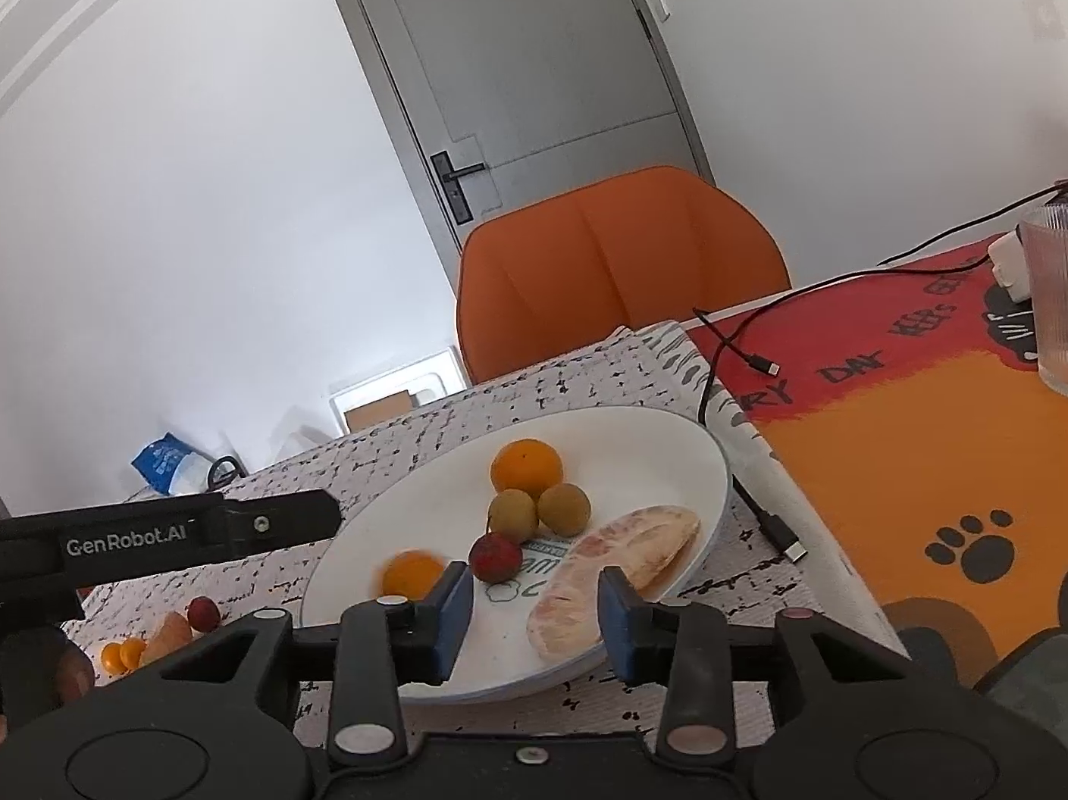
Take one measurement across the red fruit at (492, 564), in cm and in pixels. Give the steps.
Physical span: about 2.4 cm
Edge pixels: (484, 582), (506, 537)
Apparent span = sqrt((506 - 484)^2 + (582 - 537)^2) = 50 px
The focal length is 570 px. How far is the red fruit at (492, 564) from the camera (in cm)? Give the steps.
Distance from the camera = focal length * physical span / apparent span = 570 * 2.4 / 50 = 27.4 cm
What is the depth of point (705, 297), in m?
0.78
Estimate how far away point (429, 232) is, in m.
1.65
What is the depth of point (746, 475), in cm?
26.7
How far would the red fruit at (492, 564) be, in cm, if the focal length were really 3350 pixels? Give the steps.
Distance from the camera = focal length * physical span / apparent span = 3350 * 2.4 / 50 = 160.8 cm
